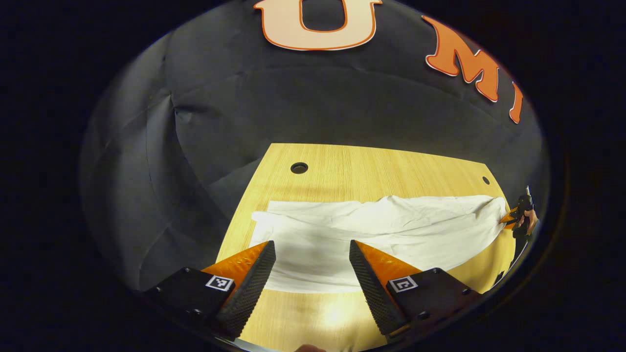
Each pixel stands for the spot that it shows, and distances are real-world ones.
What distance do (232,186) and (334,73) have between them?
58.2 cm

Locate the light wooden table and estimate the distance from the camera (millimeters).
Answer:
[372, 166], 508 millimeters

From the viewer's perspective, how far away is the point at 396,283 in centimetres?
5.9

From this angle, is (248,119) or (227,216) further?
(227,216)

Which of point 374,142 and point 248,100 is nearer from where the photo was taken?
point 248,100

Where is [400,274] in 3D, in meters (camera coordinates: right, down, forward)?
(0.058, 0.071, 0.072)

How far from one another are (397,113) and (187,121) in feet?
2.239

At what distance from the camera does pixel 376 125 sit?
0.483 metres

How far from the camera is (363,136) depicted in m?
0.544

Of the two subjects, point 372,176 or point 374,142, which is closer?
point 372,176

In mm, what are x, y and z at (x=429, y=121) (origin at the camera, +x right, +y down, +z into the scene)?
(414, -229, 407)

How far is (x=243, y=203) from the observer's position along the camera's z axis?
1.307ft

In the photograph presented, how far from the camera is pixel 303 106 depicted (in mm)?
462

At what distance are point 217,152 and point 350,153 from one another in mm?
490

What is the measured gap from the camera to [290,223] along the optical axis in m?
0.346

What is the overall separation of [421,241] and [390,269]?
0.314 m

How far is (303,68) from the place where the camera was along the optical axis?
348 millimetres

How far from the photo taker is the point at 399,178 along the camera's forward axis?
46.2 centimetres
